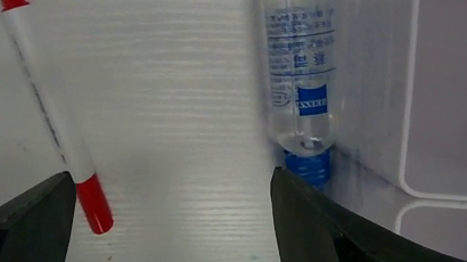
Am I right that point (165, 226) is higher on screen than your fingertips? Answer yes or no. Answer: No.
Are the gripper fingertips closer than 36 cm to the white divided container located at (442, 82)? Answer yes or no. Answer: Yes.
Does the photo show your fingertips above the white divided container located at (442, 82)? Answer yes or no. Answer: No.
